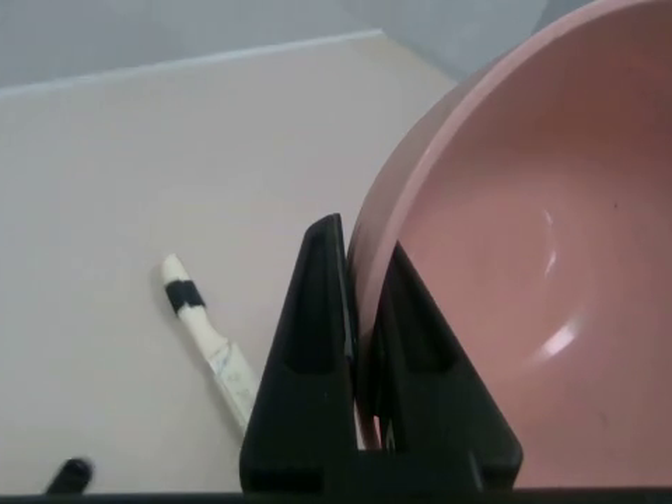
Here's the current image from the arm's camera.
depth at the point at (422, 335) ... 3.3 inches
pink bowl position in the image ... (570, 240)
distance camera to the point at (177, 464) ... 11.1 inches
